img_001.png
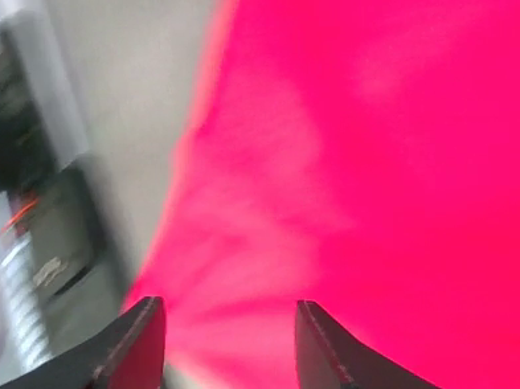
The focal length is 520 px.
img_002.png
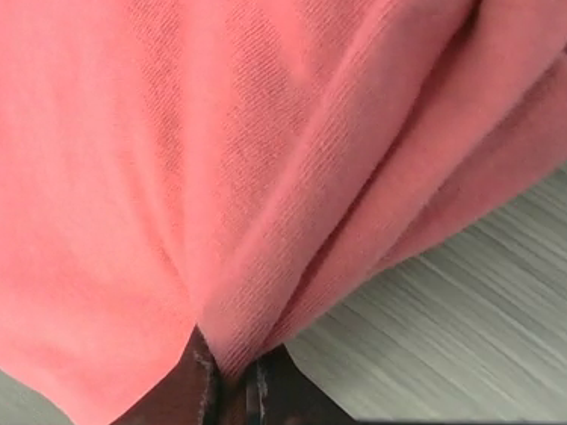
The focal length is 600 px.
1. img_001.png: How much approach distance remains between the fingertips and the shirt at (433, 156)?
5.7 cm
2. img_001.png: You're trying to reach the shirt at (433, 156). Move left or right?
right
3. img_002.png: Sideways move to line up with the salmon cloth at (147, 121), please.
2.5 cm left
